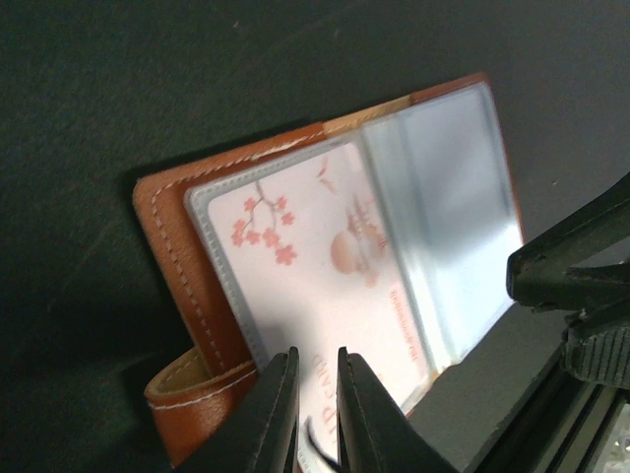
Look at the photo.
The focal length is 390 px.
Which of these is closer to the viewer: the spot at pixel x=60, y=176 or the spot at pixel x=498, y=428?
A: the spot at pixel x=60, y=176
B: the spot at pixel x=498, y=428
A

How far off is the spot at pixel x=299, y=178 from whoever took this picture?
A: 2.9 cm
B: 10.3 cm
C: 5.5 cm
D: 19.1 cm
B

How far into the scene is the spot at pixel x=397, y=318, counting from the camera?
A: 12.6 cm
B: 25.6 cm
A

